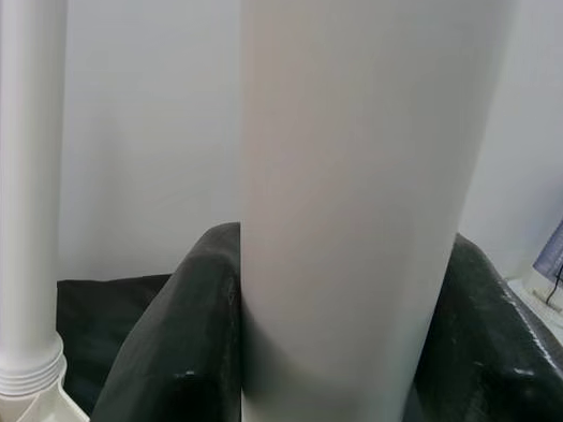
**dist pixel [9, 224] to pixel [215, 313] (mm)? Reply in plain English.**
Best guess: 258mm.

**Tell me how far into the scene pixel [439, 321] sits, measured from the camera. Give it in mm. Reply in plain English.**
Its depth is about 66mm.

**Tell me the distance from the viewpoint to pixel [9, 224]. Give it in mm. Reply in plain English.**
Somewhere near 264mm.

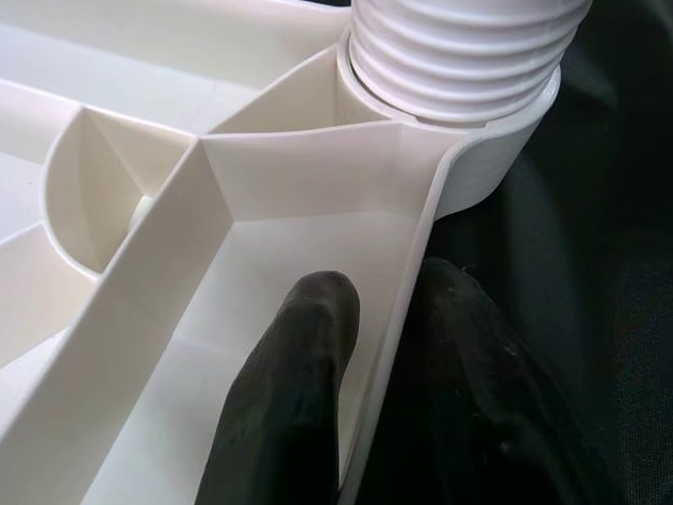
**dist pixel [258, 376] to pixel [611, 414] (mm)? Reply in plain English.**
Best guess: 84mm.

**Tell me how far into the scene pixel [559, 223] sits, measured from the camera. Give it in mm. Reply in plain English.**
Its depth is about 124mm.

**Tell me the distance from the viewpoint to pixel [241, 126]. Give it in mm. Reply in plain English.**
Somewhere near 118mm.

